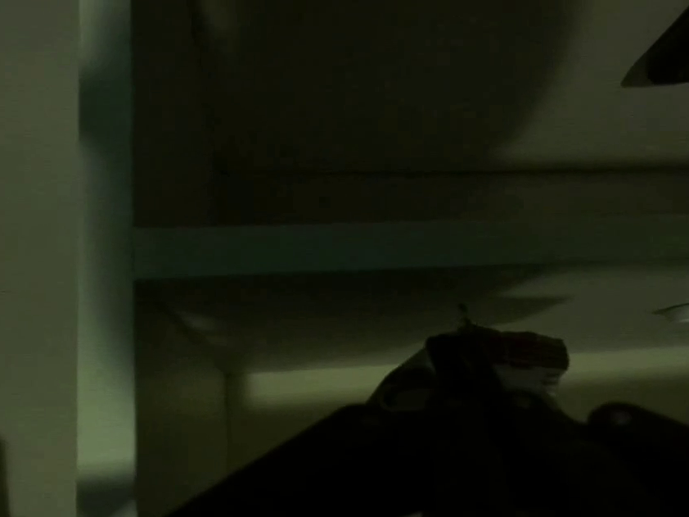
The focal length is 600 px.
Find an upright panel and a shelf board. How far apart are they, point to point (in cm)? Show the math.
Upright panel: at (105, 344), depth ≈ 14.3 cm
Shelf board: at (476, 243), depth ≈ 15.9 cm
Difference across the image ≈ 9.6 cm
Depth difference = 15.9 − 14.3 = 1.6 cm
Straight-line distance = √(difference across the image² + depth difference²) = √(9.6² + 1.6²) = 9.7 cm
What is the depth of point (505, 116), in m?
0.482
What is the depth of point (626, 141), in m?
0.551
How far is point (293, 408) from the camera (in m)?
0.506
